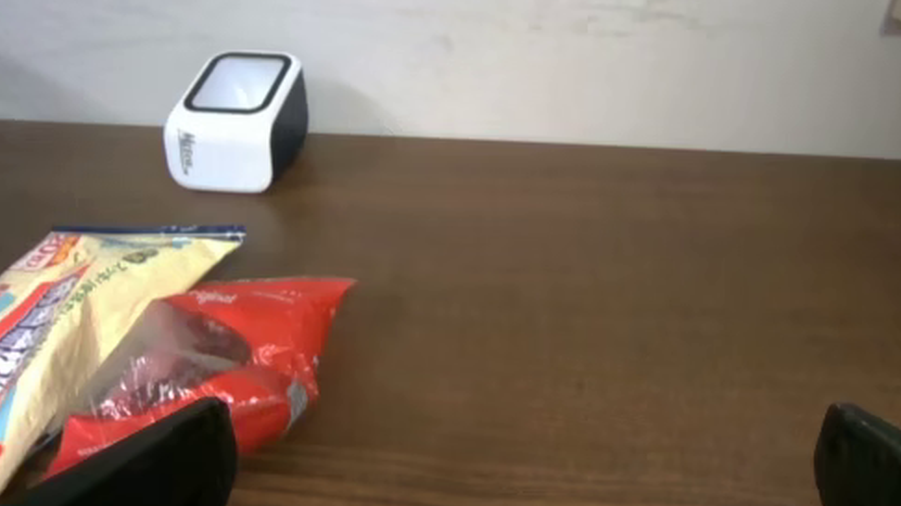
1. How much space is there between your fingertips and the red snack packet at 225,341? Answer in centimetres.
Close to 25.2 centimetres.
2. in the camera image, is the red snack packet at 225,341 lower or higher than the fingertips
In the camera image, the red snack packet at 225,341 appears higher than the fingertips.
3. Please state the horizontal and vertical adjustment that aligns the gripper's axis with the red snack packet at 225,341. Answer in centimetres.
Move the gripper 14.9 centimetres to the left and 11.1 centimetres down.
